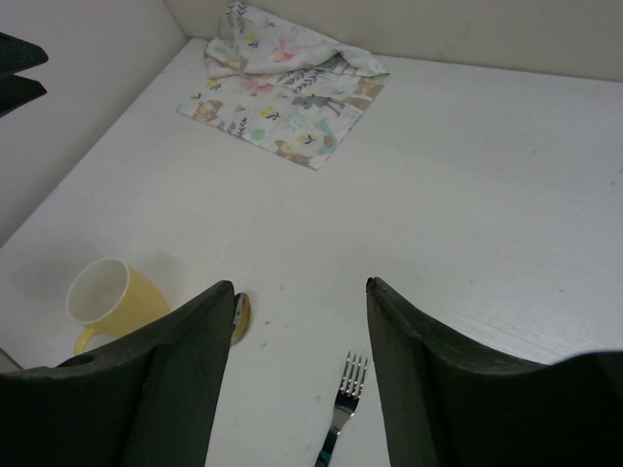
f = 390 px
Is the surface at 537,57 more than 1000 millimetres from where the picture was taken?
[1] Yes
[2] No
2
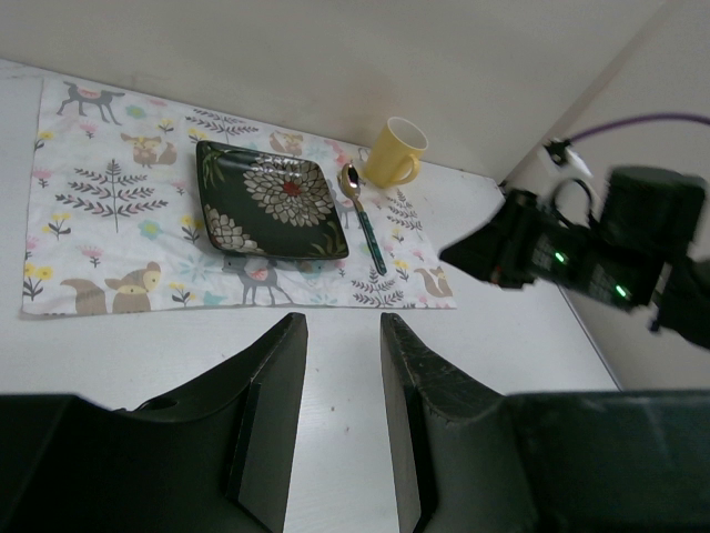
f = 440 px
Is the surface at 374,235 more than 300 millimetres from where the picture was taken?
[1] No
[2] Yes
2
